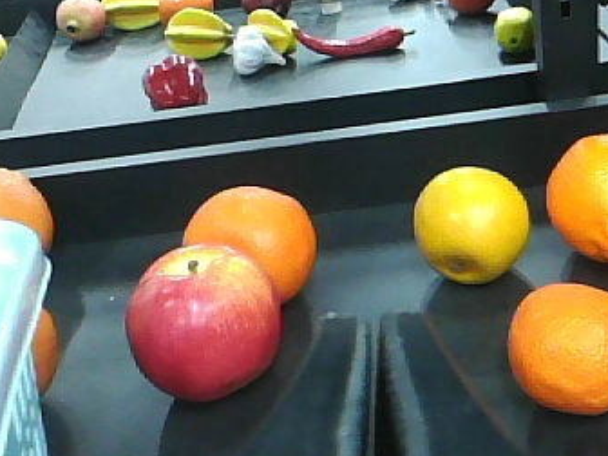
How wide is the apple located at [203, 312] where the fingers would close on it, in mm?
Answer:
92 mm
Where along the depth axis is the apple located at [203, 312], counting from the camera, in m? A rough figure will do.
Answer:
0.53 m
